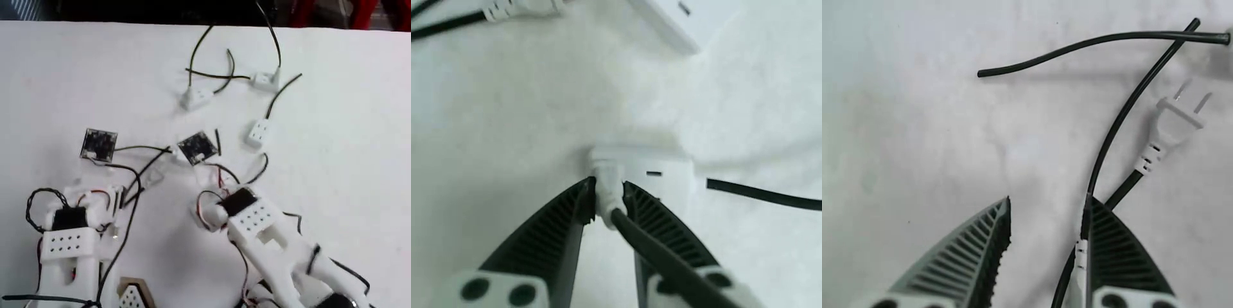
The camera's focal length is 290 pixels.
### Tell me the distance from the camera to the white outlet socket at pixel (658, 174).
14.8 centimetres

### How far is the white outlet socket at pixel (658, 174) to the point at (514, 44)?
9.6 centimetres

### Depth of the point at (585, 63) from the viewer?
14.3 centimetres

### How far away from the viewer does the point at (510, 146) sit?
15.0 centimetres

